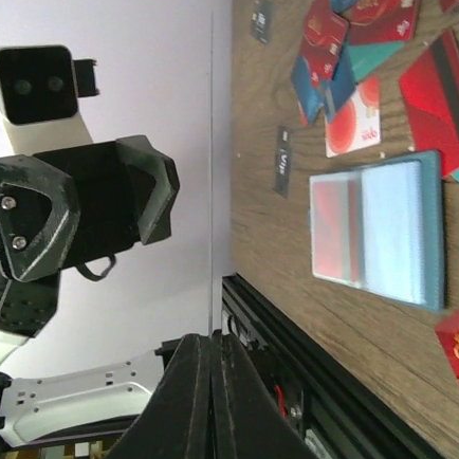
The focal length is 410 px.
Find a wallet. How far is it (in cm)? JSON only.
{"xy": [377, 216], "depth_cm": 31.1}
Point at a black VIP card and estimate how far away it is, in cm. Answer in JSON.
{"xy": [261, 20], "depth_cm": 58.0}
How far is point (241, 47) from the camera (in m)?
0.679
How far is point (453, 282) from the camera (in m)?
0.256
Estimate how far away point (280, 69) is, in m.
0.519
